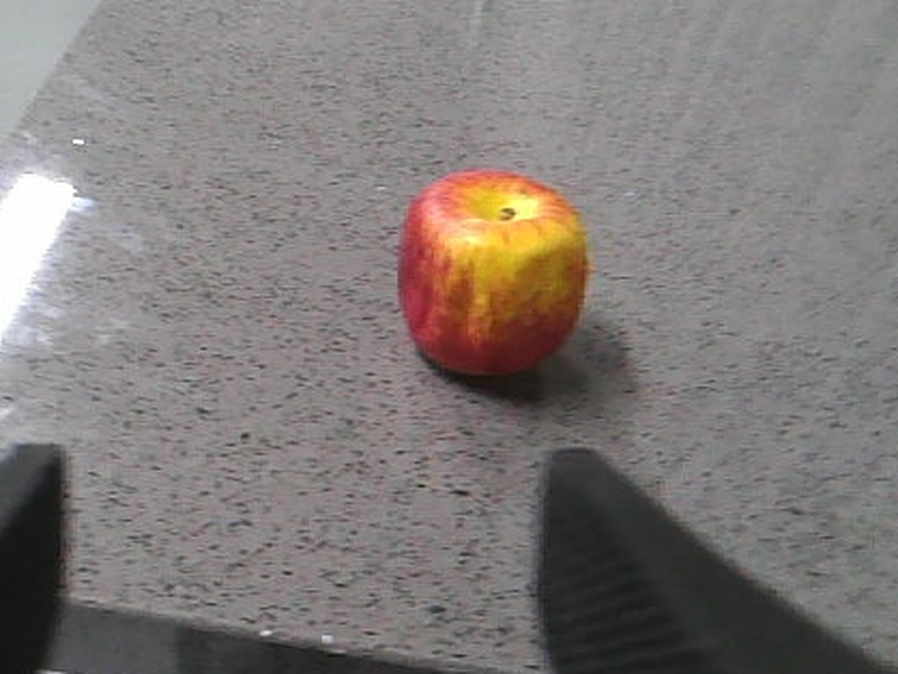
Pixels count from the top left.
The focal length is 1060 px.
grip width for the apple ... 6.9 cm
